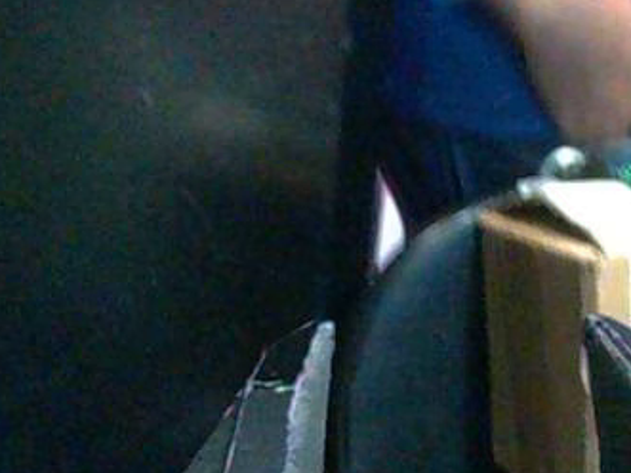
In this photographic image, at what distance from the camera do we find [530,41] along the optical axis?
1.238 feet

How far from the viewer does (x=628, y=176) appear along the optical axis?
371 millimetres

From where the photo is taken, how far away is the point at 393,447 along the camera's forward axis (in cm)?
39.7

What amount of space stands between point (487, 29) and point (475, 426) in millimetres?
207

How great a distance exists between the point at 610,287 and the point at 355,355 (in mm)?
132

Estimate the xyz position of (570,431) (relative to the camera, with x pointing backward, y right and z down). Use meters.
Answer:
(-0.336, 0.113, 0.087)

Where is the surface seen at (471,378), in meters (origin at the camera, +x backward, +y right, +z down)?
(-0.399, 0.081, 0.074)

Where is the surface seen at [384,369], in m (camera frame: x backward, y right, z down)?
(-0.389, 0.035, 0.067)

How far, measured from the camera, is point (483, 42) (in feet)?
1.319

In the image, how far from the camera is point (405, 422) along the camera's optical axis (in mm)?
396

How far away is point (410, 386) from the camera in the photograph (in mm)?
394

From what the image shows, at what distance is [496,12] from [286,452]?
34.2 cm

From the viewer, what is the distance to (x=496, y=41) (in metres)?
0.398

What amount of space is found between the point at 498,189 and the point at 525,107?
0.168 ft

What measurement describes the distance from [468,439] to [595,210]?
0.142m

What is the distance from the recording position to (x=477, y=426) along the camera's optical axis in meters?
0.404

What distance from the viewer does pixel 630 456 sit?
8.6 cm

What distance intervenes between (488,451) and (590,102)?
0.189 m
